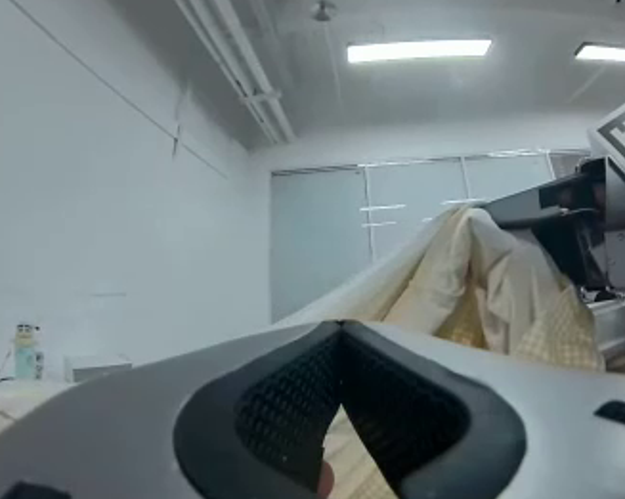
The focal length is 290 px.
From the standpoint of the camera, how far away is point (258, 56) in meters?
2.509

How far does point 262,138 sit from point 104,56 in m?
2.225

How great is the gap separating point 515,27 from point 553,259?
3.424 m

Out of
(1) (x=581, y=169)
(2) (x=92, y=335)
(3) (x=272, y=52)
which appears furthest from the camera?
(3) (x=272, y=52)

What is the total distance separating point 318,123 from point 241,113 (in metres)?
0.924

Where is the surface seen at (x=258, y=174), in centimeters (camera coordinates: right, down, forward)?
(-63.6, -85.5, 327.0)

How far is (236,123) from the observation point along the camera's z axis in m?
2.961

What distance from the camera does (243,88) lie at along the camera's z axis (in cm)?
217.3

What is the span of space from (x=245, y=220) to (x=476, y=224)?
3.023 metres

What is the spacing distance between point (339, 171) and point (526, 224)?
9.970ft

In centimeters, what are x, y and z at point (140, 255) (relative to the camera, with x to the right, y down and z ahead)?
(-103.3, 6.7, 164.6)

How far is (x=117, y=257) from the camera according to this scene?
1.473 metres

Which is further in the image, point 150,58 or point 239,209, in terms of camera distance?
point 239,209

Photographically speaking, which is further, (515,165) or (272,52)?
(515,165)

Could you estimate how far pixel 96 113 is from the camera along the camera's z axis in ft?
4.020

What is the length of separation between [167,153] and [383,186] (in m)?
2.163

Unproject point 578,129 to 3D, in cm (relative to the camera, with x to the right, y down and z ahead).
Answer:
(343.4, -138.1, 260.7)

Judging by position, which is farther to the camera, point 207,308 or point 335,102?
point 335,102

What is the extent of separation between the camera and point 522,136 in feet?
9.049

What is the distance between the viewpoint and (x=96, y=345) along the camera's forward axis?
131.0cm

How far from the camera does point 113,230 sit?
1.437 metres

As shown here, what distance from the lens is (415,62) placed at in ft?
8.810

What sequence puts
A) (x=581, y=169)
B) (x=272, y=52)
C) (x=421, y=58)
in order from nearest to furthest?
(x=581, y=169) < (x=272, y=52) < (x=421, y=58)
